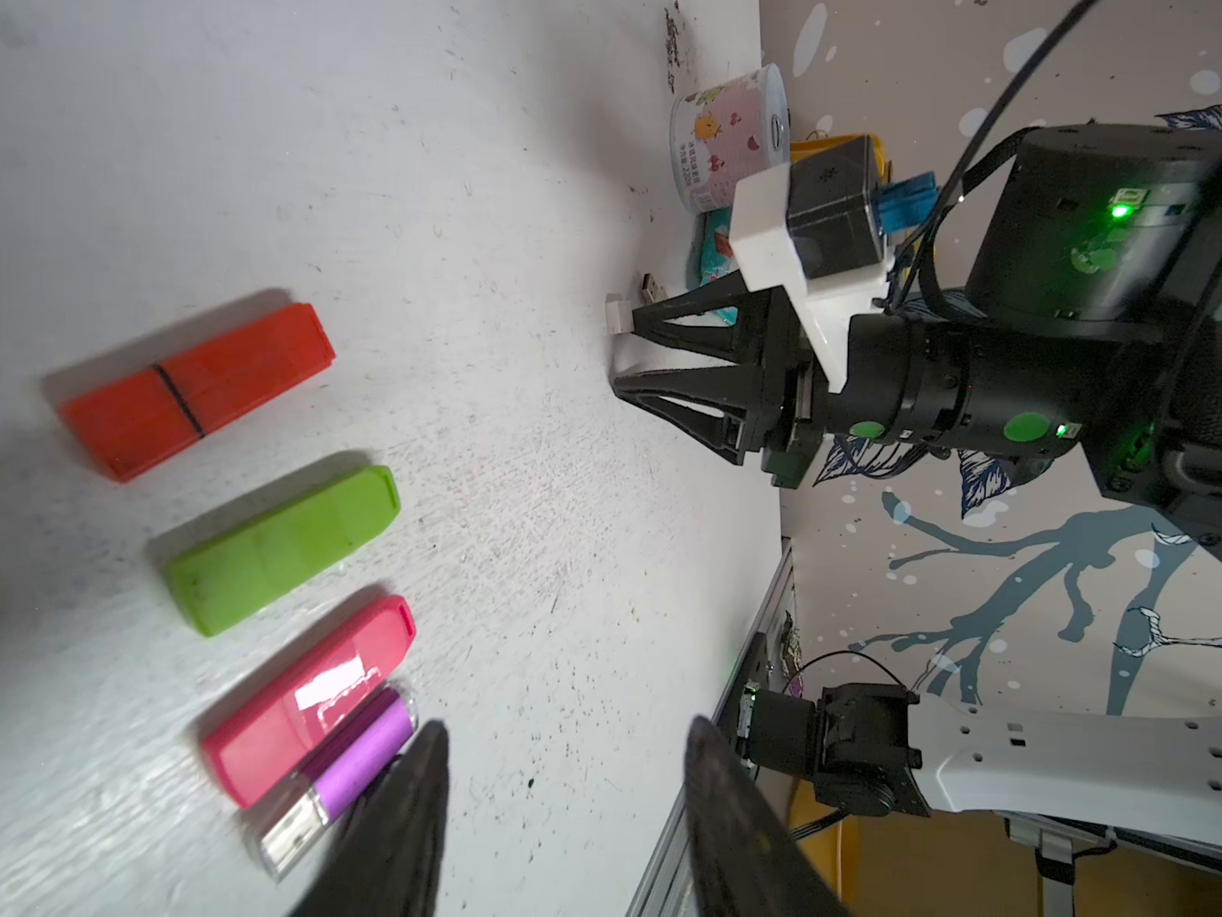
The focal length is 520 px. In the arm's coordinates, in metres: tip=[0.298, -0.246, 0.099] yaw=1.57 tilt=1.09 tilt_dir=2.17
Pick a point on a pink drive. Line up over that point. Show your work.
Pink drive: pixel (310, 699)
Where the gripper would land: (321, 663)
Error right in the picture ≈ -0.003 m
Error up in the picture ≈ -0.008 m
Picture right, in the arm's axes = (cos(yaw), sin(yaw)) = (cos(1.57), sin(1.57)) = (0.001, 1.000)
Picture up, in the arm's axes = (-sin(yaw), cos(yaw)) = (-1.000, 0.001)
Move = error right × picture right + error up × picture up = -0.003 × (0.001, 1.000) + (-0.008) × (-1.000, 0.001) = (0.008, -0.003) m
Goal = tip + move = (0.298, -0.246) + (0.008, -0.003) = (0.306, -0.249) m
Length of the move = √(0.008² + (-0.003)²) = 0.009 m
Lined up before moving (within 0.02 m)? 0.009 < 0.02, so yes
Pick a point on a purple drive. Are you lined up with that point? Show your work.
Purple drive: pixel (350, 762)
Where the gripper would land: (321, 663)
Error right in the picture ≈ 0.010 m
Error up in the picture ≈ -0.028 m
Picture right, in the arm's axes = (cos(yaw), sin(yaw)) = (cos(1.57), sin(1.57)) = (0.001, 1.000)
Picture up, in the arm's axes = (-sin(yaw), cos(yaw)) = (-1.000, 0.001)
Move = error right × picture right + error up × picture up = 0.010 × (0.001, 1.000) + (-0.028) × (-1.000, 0.001) = (0.028, 0.010) m
Goal = tip + move = (0.298, -0.246) + (0.028, 0.010) = (0.326, -0.236) m
Length of the move = √(0.028² + 0.010²) = 0.030 m
Lined up (within 0.02 m)? 0.030 ≥ 0.02, so no
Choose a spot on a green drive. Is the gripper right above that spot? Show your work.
Green drive: pixel (284, 549)
Where the gripper would land: (321, 663)
Error right in the picture ≈ -0.012 m
Error up in the picture ≈ 0.029 m
Picture right, in the arm's axes = (cos(yaw), sin(yaw)) = (cos(1.57), sin(1.57)) = (0.001, 1.000)
Picture up, in the arm's axes = (-sin(yaw), cos(yaw)) = (-1.000, 0.001)
Move = error right × picture right + error up × picture up = -0.012 × (0.001, 1.000) + 0.029 × (-1.000, 0.001) = (-0.029, -0.012) m
Goal = tip + move = (0.298, -0.246) + (-0.029, -0.012) = (0.269, -0.258) m
Length of the move = √((-0.029)² + (-0.012)²) = 0.031 m
Lined up (within 0.02 m)? 0.031 ≥ 0.02, so no
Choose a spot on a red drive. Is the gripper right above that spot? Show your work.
Red drive: pixel (196, 393)
Where the gripper would land: (321, 663)
Error right in the picture ≈ -0.032 m
Error up in the picture ≈ 0.063 m
Picture right, in the arm's axes = (cos(yaw), sin(yaw)) = (cos(1.57), sin(1.57)) = (0.001, 1.000)
Picture up, in the arm's axes = (-sin(yaw), cos(yaw)) = (-1.000, 0.001)
Move = error right × picture right + error up × picture up = -0.032 × (0.001, 1.000) + 0.063 × (-1.000, 0.001) = (-0.063, -0.032) m
Goal = tip + move = (0.298, -0.246) + (-0.063, -0.032) = (0.235, -0.278) m
Length of the move = √((-0.063)² + (-0.032)²) = 0.071 m
Lined up (within 0.02 m)? 0.071 ≥ 0.02, so no
